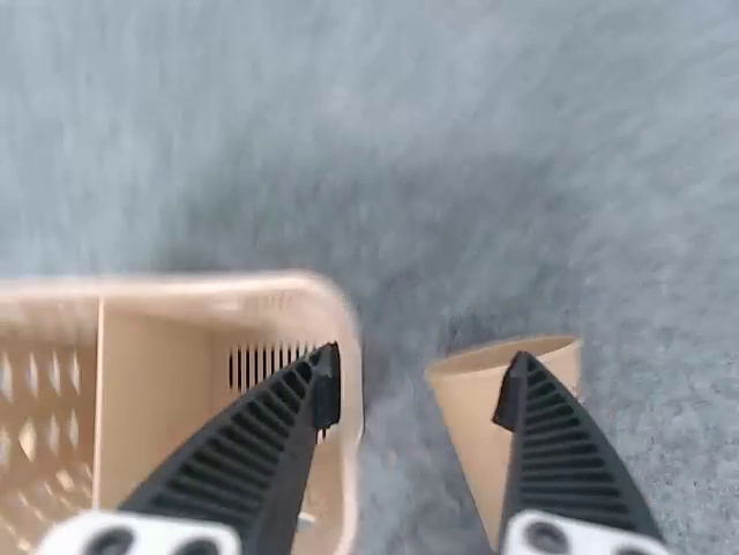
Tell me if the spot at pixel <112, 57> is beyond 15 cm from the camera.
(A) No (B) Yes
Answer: B
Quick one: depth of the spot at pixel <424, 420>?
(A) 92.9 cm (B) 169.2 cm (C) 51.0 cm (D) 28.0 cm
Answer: D
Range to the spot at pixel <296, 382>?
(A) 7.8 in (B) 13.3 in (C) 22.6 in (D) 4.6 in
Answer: D
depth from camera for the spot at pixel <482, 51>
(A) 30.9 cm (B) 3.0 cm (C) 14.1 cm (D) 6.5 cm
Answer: A
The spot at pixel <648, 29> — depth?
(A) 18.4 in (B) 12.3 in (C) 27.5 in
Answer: B
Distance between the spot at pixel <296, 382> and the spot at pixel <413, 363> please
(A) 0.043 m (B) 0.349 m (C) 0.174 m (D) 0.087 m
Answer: C
